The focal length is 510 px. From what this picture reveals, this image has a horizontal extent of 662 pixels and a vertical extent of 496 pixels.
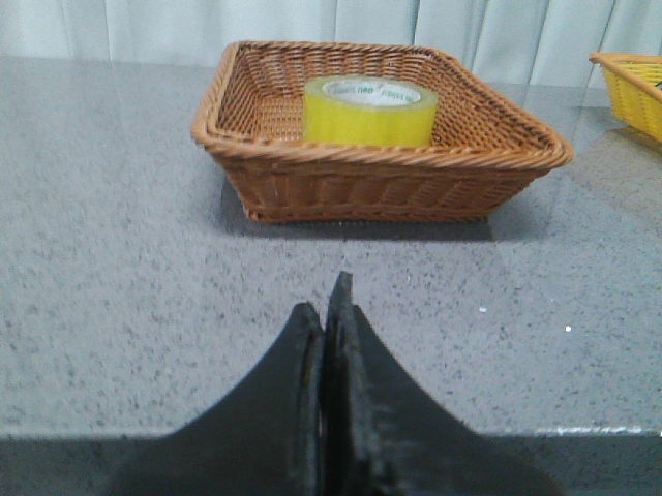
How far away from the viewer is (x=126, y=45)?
2.333ft

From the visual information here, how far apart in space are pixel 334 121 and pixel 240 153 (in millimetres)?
120

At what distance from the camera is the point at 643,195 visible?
429 millimetres

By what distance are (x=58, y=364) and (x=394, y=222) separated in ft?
0.720

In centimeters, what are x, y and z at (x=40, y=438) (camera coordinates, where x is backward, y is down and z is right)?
(-19.0, 7.9, -10.8)

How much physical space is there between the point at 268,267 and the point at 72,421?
0.423 ft

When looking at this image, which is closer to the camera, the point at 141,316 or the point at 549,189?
the point at 141,316

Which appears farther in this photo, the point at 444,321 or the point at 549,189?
the point at 549,189

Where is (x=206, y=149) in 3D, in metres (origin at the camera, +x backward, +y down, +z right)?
(-0.288, -0.043, -0.071)

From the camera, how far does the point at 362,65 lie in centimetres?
58.2

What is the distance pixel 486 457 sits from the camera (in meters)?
0.062

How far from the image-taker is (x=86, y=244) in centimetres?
30.5

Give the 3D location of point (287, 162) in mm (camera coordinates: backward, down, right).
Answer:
(-287, -35, -25)

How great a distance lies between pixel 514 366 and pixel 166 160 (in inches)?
12.35

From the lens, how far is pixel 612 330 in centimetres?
26.9

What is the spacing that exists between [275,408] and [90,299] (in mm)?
221

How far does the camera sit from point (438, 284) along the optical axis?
0.294m

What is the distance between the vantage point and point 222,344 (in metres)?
0.239

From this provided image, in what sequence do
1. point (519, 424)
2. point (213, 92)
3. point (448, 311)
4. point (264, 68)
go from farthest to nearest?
point (264, 68)
point (213, 92)
point (448, 311)
point (519, 424)

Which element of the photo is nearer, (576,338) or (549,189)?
(576,338)

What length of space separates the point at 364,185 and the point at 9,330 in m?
0.199

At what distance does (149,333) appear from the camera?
9.54 inches

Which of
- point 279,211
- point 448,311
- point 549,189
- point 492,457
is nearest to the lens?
point 492,457
